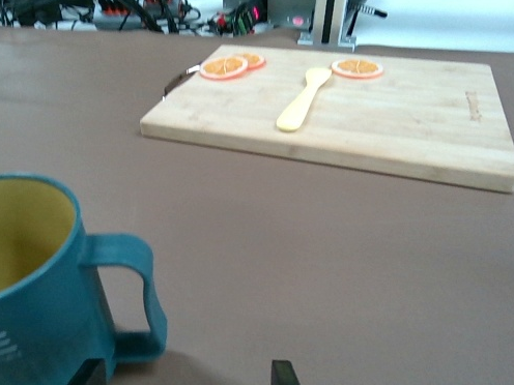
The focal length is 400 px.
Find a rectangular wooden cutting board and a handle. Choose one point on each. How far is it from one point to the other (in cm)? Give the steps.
Rectangular wooden cutting board: at (427, 121), depth: about 36.8 cm
Handle: at (122, 250), depth: about 16.4 cm
Offset across the image: about 26.1 cm
Depth offset = 36.8 - 16.4 = 20.4 cm
Straight-line distance = sqrt(offset across the image^2 + depth offset^2) = sqrt(26.1^2 + 20.4^2) = 33.1 cm
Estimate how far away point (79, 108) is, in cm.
46.5
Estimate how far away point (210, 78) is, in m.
0.462
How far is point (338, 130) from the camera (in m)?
0.363
